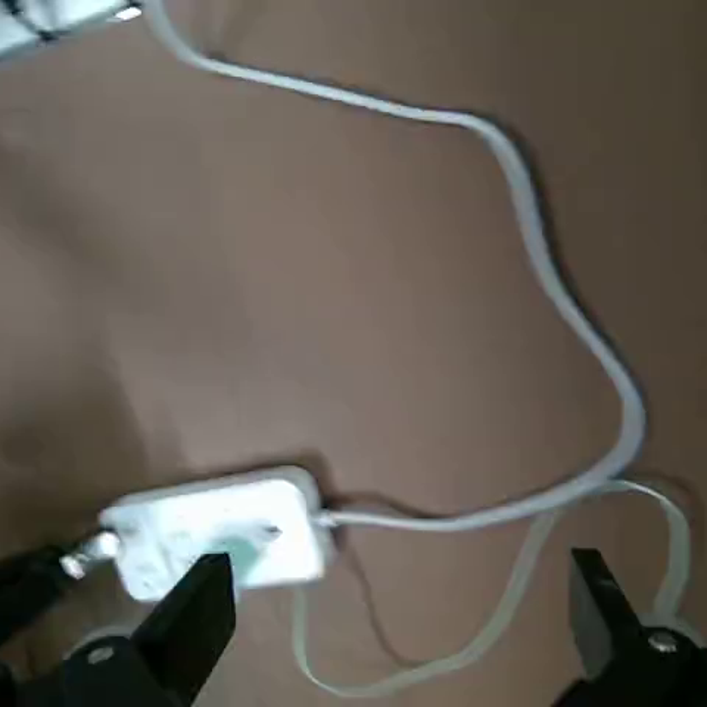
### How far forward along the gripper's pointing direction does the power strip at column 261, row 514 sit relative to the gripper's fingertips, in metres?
0.280 metres

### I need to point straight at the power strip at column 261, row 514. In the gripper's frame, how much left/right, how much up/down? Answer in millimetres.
Left: 131 millimetres; down: 103 millimetres

